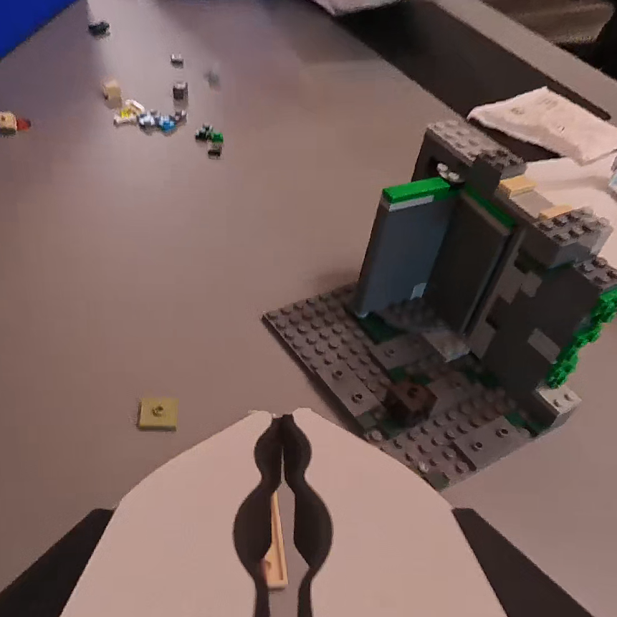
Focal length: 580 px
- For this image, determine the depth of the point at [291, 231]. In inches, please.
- Depth: 14.6 in.
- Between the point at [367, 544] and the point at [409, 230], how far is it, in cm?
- ~21.6 cm
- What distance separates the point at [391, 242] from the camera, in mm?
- I'd say 284 mm.
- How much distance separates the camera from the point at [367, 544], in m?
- It's roughly 0.083 m from the lens.
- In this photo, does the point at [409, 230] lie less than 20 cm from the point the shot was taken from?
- no
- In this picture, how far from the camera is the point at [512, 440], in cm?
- About 26.0 cm from the camera.
